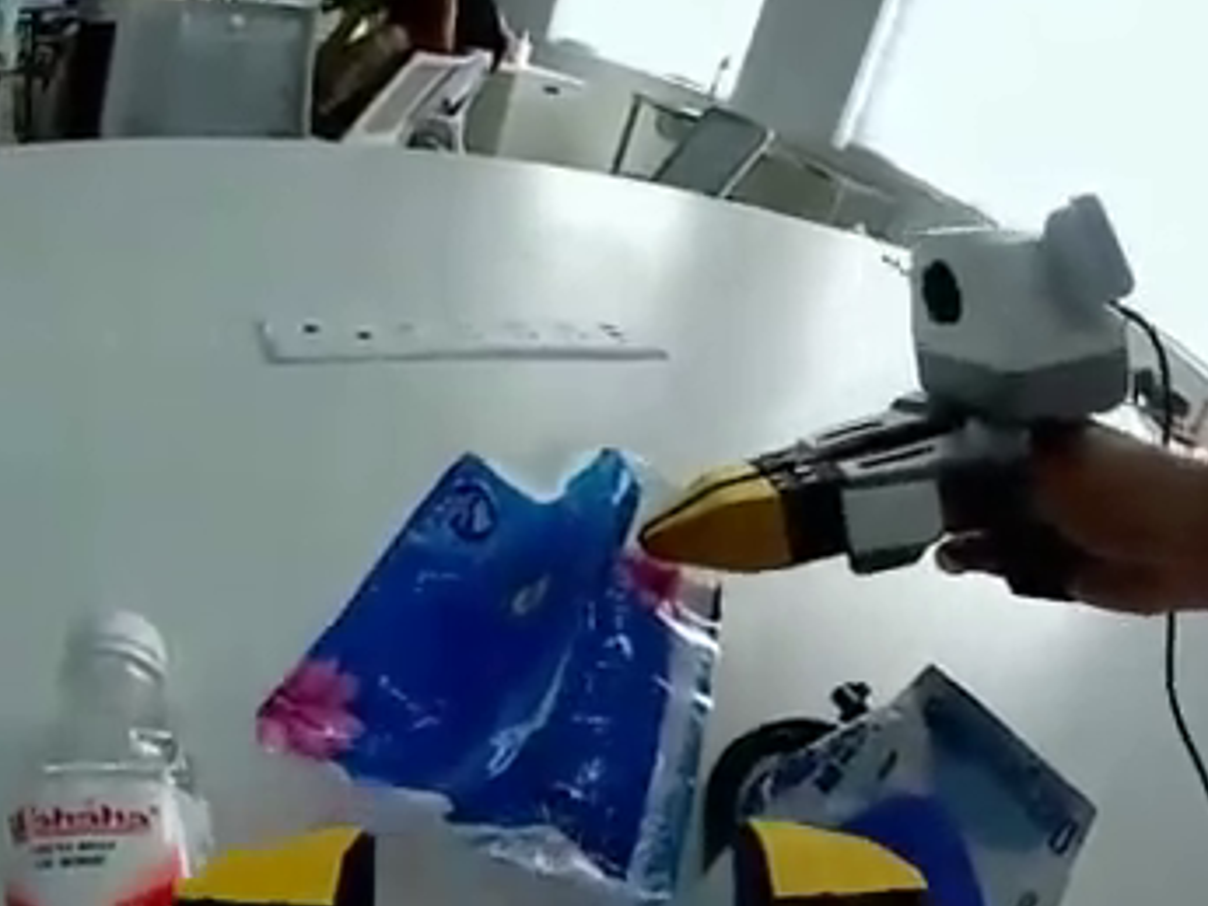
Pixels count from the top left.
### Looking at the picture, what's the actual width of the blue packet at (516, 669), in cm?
10.2 cm

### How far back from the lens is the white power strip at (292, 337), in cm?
41.5 cm

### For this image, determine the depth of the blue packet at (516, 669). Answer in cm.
19.4 cm

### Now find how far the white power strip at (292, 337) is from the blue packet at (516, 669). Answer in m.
0.303 m

